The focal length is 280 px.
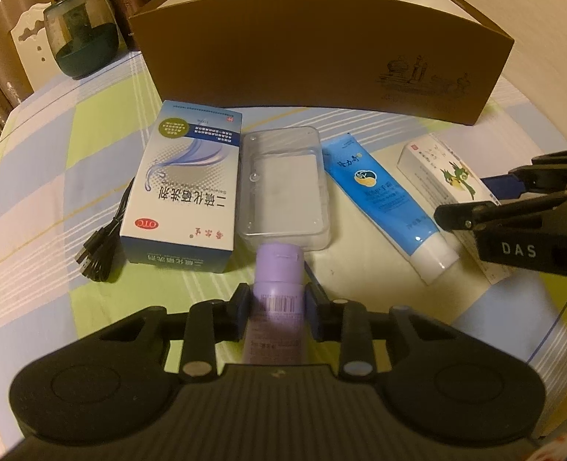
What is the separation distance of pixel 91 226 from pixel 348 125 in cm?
24.7

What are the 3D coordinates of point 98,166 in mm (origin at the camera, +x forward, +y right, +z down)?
(227, -187, -63)

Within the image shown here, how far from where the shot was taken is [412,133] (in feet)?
0.76

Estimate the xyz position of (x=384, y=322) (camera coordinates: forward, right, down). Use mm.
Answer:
(92, 37, 34)

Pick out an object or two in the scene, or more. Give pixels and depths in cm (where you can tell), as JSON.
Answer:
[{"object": "lilac bottle", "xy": [276, 303], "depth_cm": 13.5}, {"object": "blue tube", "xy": [387, 199], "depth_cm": 18.2}, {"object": "clear plastic case", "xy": [283, 186]}, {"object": "blue-and-white medicine box", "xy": [187, 188], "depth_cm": 15.3}, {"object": "checked tablecloth", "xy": [46, 173], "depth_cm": 22.8}, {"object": "black cable", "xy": [101, 247]}]

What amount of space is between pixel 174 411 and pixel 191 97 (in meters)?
0.27

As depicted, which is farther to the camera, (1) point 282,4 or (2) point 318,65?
(2) point 318,65

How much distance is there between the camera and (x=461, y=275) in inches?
6.59

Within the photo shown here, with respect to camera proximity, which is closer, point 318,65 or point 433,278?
point 433,278

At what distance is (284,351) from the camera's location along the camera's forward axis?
0.416 feet

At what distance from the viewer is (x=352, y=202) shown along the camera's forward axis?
198 millimetres

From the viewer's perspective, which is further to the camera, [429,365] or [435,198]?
[435,198]

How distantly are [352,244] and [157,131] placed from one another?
0.510 feet

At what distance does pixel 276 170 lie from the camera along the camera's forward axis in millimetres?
213

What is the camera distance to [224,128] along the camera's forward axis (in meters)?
0.19

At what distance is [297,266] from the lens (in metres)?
0.14

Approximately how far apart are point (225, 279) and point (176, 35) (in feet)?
0.66

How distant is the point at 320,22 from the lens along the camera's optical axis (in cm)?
16.4
